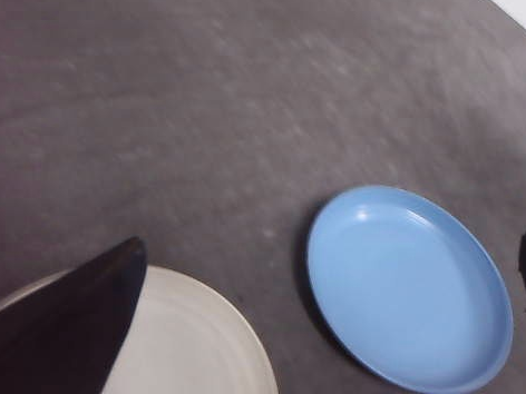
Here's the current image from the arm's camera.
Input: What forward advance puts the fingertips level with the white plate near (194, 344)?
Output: Ignoring sideways offset, the white plate near (194, 344) is ahead of the fingertips along the approach axis by 0.183 m.
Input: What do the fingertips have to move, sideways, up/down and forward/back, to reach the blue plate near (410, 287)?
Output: From the current fingertip position, the blue plate near (410, 287) is reached by moving 0.068 m to the right, 0.231 m down and 0.281 m forward.
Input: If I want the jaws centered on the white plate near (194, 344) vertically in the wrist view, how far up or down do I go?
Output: According to the wrist camera, the white plate near (194, 344) sits relative to the claw's center line at 0.204 m down.
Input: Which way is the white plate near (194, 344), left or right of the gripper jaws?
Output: The lateral correction needed for the white plate near (194, 344) is to the left.
